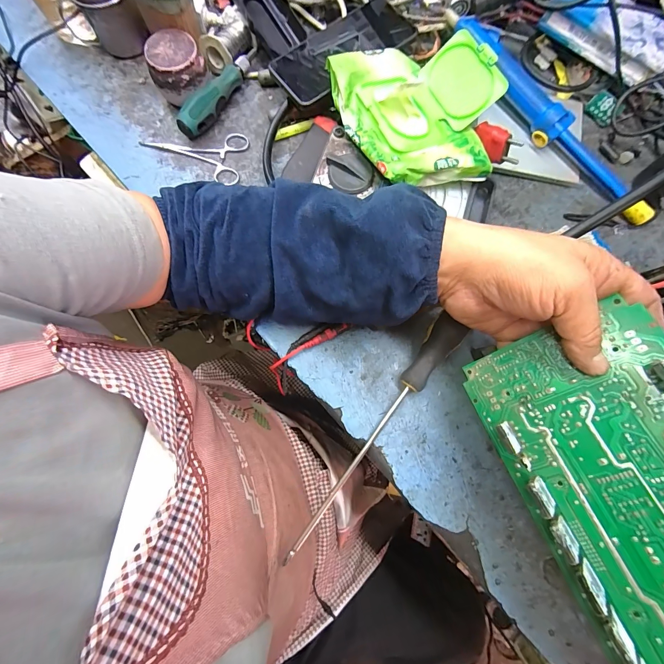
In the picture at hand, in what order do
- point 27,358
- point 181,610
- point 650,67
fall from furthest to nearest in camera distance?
point 650,67 → point 181,610 → point 27,358

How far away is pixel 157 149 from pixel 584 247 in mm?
443

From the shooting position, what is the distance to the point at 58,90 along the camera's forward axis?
411 mm

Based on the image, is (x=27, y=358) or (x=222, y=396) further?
(x=222, y=396)

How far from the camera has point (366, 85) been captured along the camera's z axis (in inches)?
13.59

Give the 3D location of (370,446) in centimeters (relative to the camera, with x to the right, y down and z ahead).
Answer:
(3.7, 10.9, 31.5)

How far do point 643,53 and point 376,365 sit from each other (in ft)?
1.47

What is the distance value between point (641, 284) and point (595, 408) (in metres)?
0.09

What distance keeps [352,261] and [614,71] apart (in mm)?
423

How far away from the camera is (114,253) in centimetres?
21.4

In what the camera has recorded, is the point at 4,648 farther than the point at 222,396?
No

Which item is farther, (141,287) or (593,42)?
(593,42)

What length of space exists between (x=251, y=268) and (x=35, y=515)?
19.1 cm

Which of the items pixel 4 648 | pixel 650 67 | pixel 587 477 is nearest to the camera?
pixel 4 648

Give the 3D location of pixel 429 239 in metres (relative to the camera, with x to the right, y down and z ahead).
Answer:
(0.065, -0.061, 0.219)

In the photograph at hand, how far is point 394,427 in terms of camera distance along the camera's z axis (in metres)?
0.32

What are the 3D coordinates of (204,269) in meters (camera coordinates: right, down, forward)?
(-0.105, -0.051, 0.271)

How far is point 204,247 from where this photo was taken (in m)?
0.26

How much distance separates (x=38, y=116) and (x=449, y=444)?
70.7 centimetres

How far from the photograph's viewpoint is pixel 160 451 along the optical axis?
0.693 feet

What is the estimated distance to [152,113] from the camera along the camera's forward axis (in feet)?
1.33

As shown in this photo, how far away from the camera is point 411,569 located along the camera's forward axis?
0.59 metres

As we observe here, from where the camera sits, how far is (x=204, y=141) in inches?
15.59
